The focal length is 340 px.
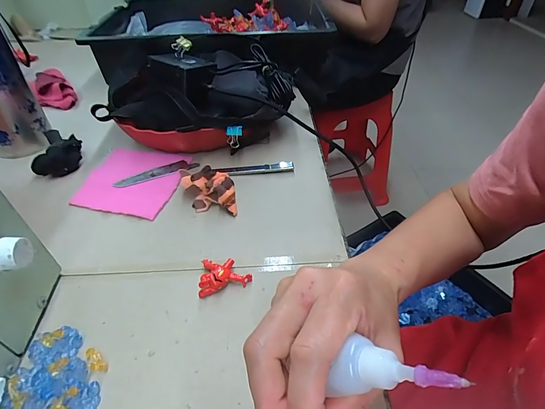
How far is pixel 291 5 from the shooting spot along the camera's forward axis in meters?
0.760

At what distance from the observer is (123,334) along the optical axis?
0.284 m

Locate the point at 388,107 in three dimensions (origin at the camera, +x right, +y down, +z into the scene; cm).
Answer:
(40.4, -33.8, 118.4)

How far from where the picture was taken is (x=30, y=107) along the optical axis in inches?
18.16

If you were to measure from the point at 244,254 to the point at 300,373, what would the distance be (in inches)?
7.78

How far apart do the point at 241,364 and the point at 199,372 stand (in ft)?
0.108

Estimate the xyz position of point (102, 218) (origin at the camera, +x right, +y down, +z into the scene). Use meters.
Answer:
(-0.192, 0.016, 0.386)

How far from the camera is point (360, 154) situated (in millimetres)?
1600

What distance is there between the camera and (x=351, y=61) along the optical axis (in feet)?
3.128

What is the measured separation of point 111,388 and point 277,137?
0.361m

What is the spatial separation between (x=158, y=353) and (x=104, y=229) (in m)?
0.166

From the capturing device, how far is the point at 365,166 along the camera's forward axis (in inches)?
51.83

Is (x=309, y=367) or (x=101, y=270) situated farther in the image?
(x=101, y=270)

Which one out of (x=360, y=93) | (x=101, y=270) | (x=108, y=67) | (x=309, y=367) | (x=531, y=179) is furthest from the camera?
(x=360, y=93)

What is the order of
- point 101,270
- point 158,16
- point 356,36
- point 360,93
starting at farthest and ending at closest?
point 360,93 → point 356,36 → point 158,16 → point 101,270

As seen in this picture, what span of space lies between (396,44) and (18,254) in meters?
1.049

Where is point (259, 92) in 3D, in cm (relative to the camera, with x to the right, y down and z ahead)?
(-1.8, -15.6, 47.4)

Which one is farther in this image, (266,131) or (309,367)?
(266,131)

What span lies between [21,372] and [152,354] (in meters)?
0.097

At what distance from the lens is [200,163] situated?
454 millimetres

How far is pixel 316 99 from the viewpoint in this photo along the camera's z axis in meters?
0.990

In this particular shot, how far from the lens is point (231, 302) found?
0.305 metres

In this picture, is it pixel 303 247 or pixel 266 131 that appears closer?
pixel 303 247
